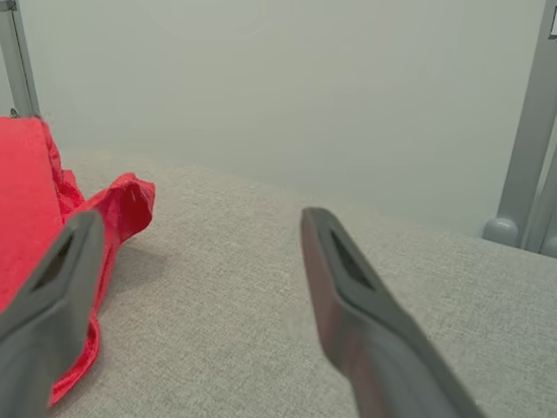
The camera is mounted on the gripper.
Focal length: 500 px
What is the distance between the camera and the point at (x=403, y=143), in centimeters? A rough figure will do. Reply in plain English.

The point at (x=403, y=143) sits 74 cm from the camera.

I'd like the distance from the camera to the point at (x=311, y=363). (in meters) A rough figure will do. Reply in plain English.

Along the camera's viewing axis, the point at (x=311, y=363) is 0.29 m out.

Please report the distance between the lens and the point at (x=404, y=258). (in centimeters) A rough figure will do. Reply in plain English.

Measured from the camera, the point at (x=404, y=258) is 39 cm away.

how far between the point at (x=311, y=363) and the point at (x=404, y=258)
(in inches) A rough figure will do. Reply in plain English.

The real-world distance between the point at (x=311, y=363) and the point at (x=404, y=258) is approximately 5 in.

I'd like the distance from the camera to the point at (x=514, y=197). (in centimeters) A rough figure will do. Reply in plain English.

The point at (x=514, y=197) lies at roughly 70 cm from the camera.

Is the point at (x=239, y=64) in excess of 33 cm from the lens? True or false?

True

